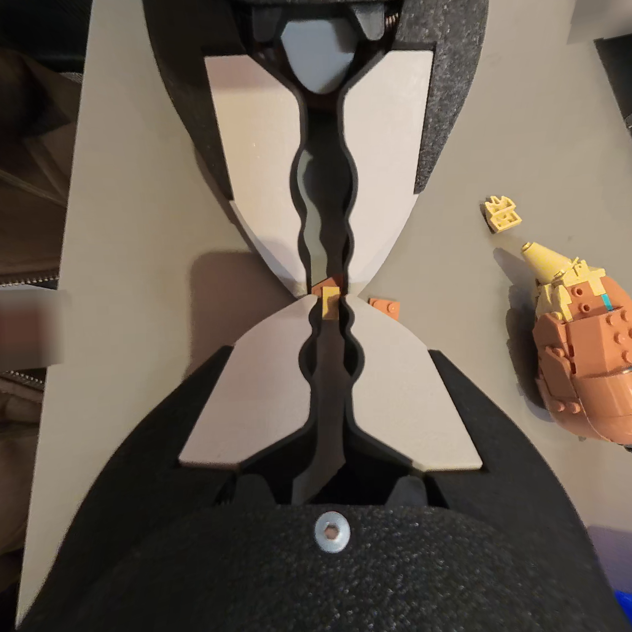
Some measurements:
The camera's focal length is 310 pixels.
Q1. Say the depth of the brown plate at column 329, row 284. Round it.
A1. Approx. 16 centimetres

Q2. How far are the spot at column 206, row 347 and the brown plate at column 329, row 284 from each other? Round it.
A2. Approx. 7 centimetres

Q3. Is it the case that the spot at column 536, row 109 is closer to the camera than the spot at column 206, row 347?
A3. No

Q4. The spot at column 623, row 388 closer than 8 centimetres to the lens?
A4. No

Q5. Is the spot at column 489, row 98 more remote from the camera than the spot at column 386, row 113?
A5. Yes

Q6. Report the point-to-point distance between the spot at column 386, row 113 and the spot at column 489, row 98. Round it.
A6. Approx. 14 centimetres

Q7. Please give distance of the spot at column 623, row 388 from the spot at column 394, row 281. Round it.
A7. Approx. 10 centimetres

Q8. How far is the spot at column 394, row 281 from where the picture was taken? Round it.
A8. Approx. 16 centimetres

